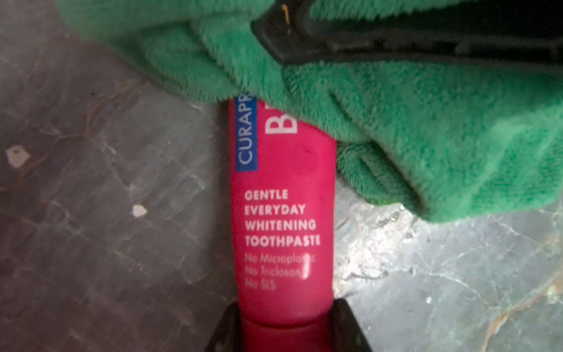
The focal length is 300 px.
What depth would a depth sensor at the camera report for the spot at pixel (296, 7)?
A. 68 millimeters
B. 137 millimeters
Answer: A. 68 millimeters
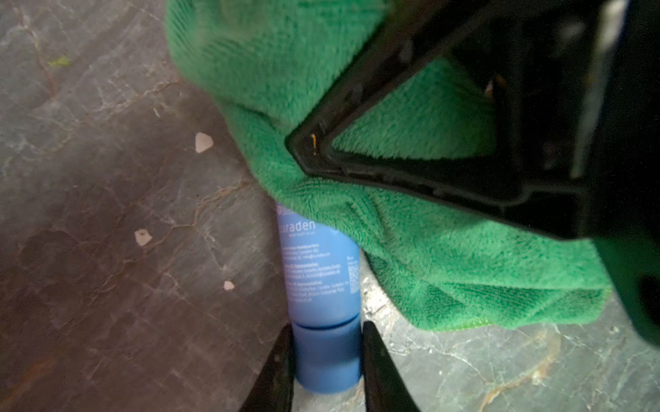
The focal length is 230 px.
What depth would a depth sensor at the camera report for the spot at pixel (448, 344)?
A. 114 millimeters
B. 64 millimeters
Answer: A. 114 millimeters
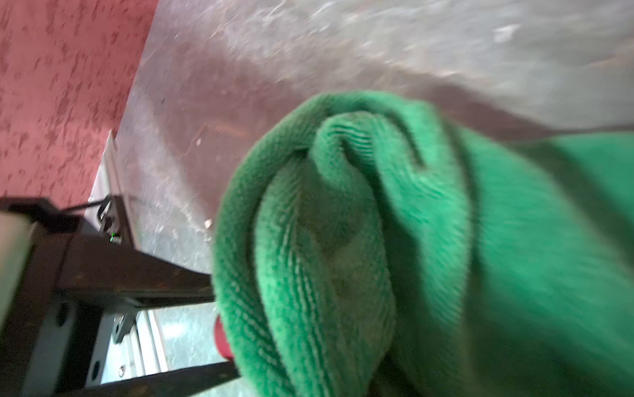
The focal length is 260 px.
What depth would a depth sensor at the camera report for the spot at pixel (117, 61)?
A. 322 millimeters
B. 210 millimeters
C. 495 millimeters
Answer: C. 495 millimeters
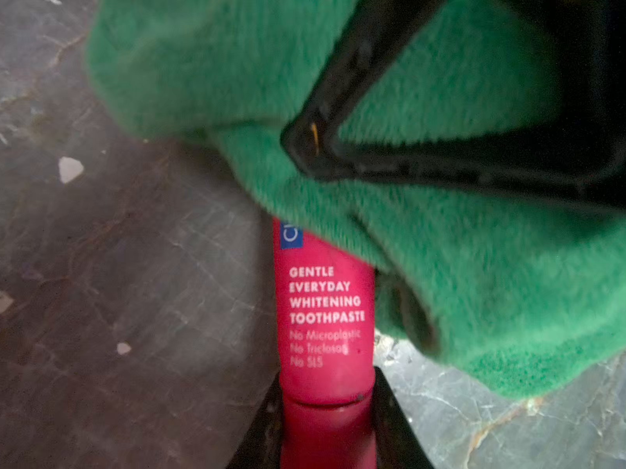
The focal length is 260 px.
What depth would a depth sensor at the camera report for the spot at pixel (153, 249)?
A. 101 millimeters
B. 55 millimeters
Answer: A. 101 millimeters
